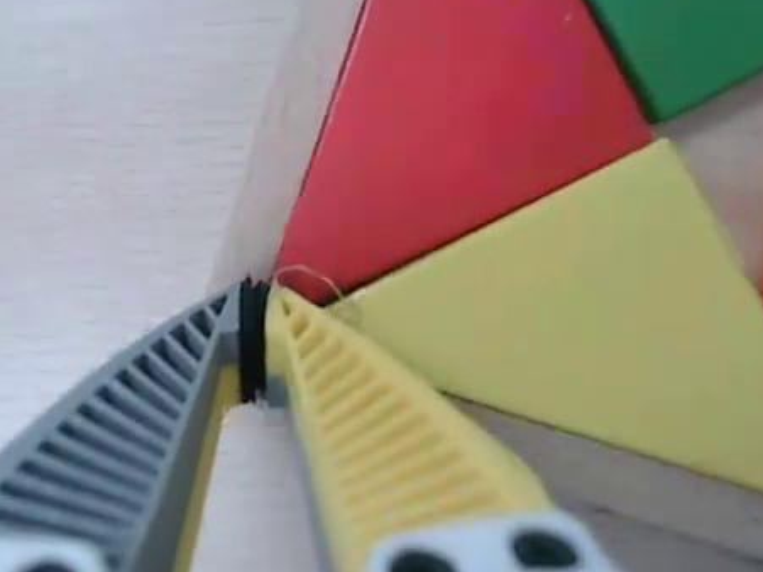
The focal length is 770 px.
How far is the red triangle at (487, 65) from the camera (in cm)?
13.7
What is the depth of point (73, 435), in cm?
9.2
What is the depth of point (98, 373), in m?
0.10
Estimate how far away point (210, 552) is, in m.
0.15
